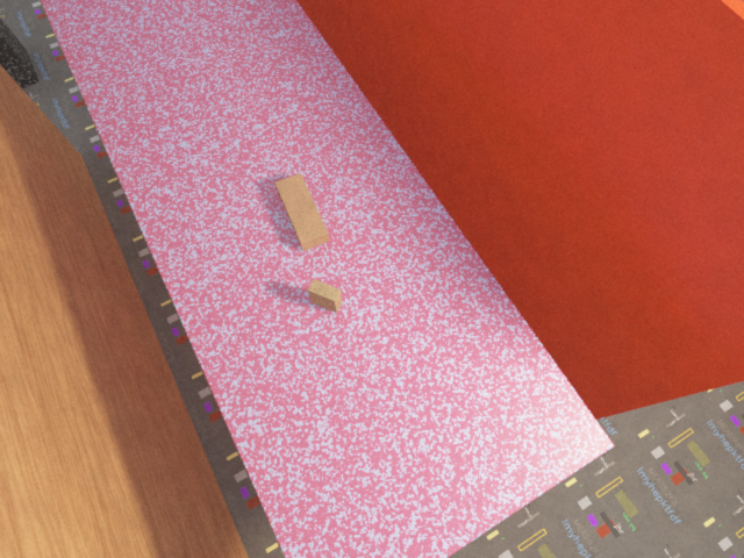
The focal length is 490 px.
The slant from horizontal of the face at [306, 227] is 0 deg.
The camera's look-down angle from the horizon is 68 deg.
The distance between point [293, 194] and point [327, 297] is 241 millimeters.
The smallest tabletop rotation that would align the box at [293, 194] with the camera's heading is 24 deg.
